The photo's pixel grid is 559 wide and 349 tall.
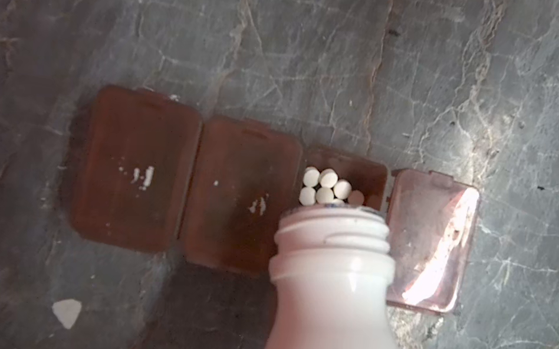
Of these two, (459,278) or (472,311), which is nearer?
(459,278)

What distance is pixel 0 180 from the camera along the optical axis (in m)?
0.136

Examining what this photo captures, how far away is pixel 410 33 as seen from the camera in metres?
0.140

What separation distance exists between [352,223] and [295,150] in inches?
1.44

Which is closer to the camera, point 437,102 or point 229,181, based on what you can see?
point 229,181

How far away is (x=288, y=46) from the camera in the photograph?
0.456 feet

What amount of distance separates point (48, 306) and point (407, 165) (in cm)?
12.7

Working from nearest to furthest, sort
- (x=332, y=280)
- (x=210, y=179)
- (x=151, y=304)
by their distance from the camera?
(x=332, y=280) < (x=210, y=179) < (x=151, y=304)

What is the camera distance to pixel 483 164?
0.140 metres

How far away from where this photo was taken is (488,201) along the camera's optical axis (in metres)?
0.140

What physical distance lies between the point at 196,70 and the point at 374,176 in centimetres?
6.8

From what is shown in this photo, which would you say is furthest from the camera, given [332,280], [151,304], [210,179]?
[151,304]

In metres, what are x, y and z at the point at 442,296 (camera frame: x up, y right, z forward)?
(-0.036, 0.051, 0.116)

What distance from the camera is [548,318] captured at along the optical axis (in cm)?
14.0

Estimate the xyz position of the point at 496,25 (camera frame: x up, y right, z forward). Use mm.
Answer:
(51, 81, 141)

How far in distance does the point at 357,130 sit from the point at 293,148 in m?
0.034

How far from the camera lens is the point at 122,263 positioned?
0.137 metres

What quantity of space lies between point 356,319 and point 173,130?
69 mm

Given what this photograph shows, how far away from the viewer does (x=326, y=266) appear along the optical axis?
8.2 cm

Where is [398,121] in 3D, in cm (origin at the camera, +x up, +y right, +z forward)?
(1.7, 4.3, 14.0)

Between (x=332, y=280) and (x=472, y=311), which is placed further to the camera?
(x=472, y=311)

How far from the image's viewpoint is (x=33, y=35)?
0.137m

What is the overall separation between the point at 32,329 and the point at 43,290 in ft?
0.040
